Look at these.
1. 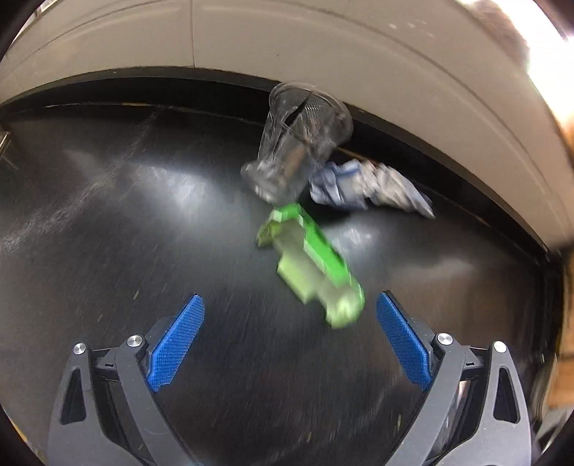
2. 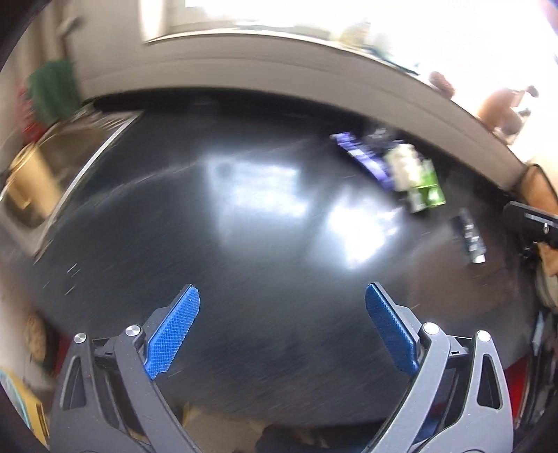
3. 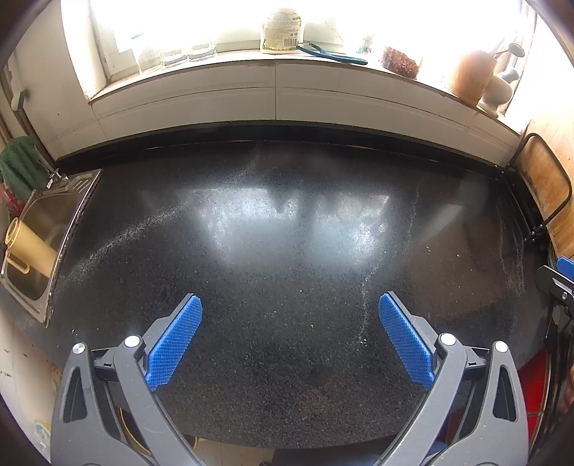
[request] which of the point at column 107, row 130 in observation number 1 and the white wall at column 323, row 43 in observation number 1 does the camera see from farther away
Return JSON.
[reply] {"estimate": "point at column 107, row 130 in observation number 1"}
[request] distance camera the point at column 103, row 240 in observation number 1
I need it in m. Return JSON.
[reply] {"estimate_m": 0.127}
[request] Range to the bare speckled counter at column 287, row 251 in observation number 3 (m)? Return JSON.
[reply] {"estimate_m": 0.294}
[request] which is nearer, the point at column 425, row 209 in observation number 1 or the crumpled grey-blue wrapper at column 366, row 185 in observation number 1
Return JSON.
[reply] {"estimate": "crumpled grey-blue wrapper at column 366, row 185 in observation number 1"}
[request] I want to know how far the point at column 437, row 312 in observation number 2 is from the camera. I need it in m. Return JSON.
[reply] {"estimate_m": 0.215}
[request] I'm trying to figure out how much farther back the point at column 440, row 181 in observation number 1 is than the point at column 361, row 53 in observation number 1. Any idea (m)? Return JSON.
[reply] {"estimate_m": 0.075}
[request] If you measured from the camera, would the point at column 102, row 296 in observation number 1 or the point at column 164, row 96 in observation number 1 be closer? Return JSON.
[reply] {"estimate": "point at column 102, row 296 in observation number 1"}
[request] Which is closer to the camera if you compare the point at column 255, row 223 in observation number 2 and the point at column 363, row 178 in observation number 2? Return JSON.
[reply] {"estimate": "point at column 255, row 223 in observation number 2"}
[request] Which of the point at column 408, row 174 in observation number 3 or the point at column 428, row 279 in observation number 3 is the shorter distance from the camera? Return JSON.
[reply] {"estimate": "point at column 428, row 279 in observation number 3"}
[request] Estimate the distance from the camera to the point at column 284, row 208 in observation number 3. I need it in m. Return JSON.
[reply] {"estimate_m": 0.329}
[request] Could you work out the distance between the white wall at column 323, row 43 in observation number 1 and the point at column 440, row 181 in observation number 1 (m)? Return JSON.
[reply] {"estimate_m": 0.173}
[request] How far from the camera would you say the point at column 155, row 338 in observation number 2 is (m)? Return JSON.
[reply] {"estimate_m": 0.064}
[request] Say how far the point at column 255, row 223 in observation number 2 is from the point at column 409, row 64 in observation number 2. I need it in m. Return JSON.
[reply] {"estimate_m": 0.450}
